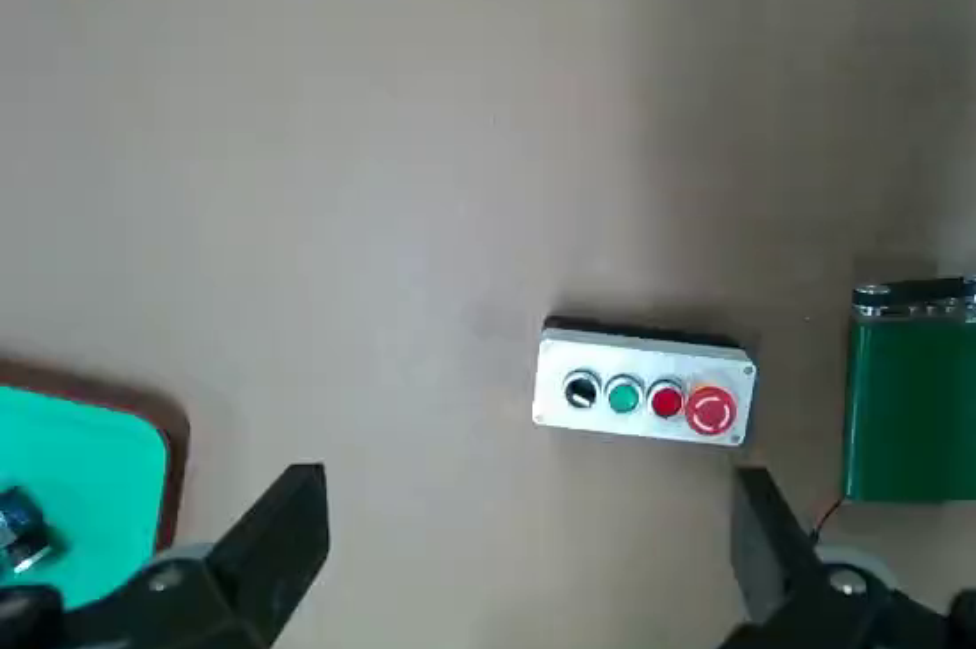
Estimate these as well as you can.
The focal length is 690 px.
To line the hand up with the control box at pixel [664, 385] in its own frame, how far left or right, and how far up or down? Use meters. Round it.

Right 0.07 m, down 0.10 m

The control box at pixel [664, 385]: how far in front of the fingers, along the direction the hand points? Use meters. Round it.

Around 0.37 m

